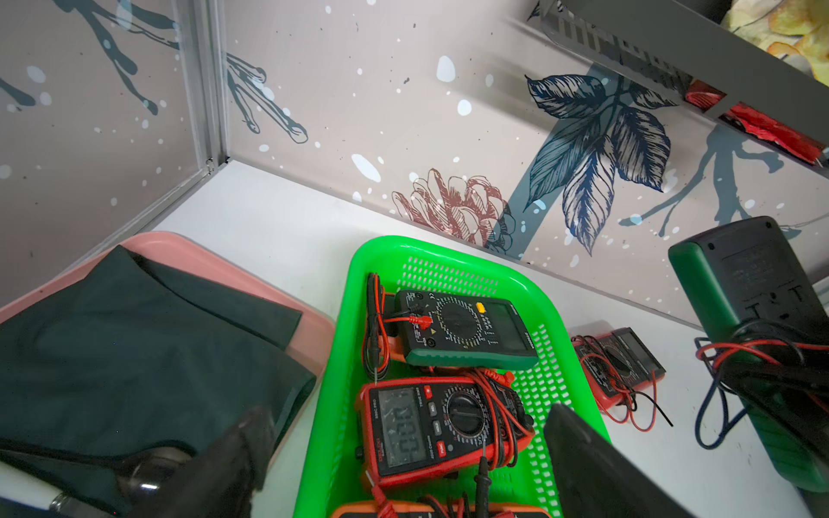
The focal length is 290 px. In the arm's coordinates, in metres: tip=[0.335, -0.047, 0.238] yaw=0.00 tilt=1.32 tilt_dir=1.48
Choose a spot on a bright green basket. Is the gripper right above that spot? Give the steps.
Bright green basket: pixel (345, 349)
Going straight down, the gripper lands at: (334, 505)
Gap right in the picture: about -0.011 m (as if seen from straight overhead; perspective puts the point's pixel right of the landing spot)
Gap up in the picture: about 0.094 m
Picture right, in the arm's axes = (cos(yaw), sin(yaw)) = (cos(0.00), sin(0.00)) = (1.000, 0.000)
Picture up, in the arm's axes = (-sin(yaw), cos(yaw)) = (0.000, 1.000)
Move = gap right * picture right + gap up * picture up = -0.011 * (1.000, 0.000) + 0.094 * (0.000, 1.000) = (-0.011, 0.094) m
Goal = tip + move = (0.335, -0.047) + (-0.011, 0.094) = (0.324, 0.047) m
Distance to move = sqrt((-0.011)^2 + 0.094^2) = 0.095 m
Lined up (within 0.02 m)? 0.095 >= 0.02, so no
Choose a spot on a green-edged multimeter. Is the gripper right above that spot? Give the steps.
Green-edged multimeter: pixel (744, 286)
Going straight down, the gripper lands at: (334, 505)
Gap right in the picture: about 0.249 m
Gap up in the picture: about 0.104 m
Picture right, in the arm's axes = (cos(yaw), sin(yaw)) = (cos(0.00), sin(0.00)) = (1.000, 0.000)
Picture up, in the arm's axes = (-sin(yaw), cos(yaw)) = (0.000, 1.000)
Move = gap right * picture right + gap up * picture up = 0.249 * (1.000, 0.000) + 0.104 * (0.000, 1.000) = (0.249, 0.104) m
Goal = tip + move = (0.335, -0.047) + (0.249, 0.104) = (0.584, 0.057) m
Distance to move = sqrt(0.249^2 + 0.104^2) = 0.270 m
Lined up (within 0.02 m)? 0.270 >= 0.02, so no
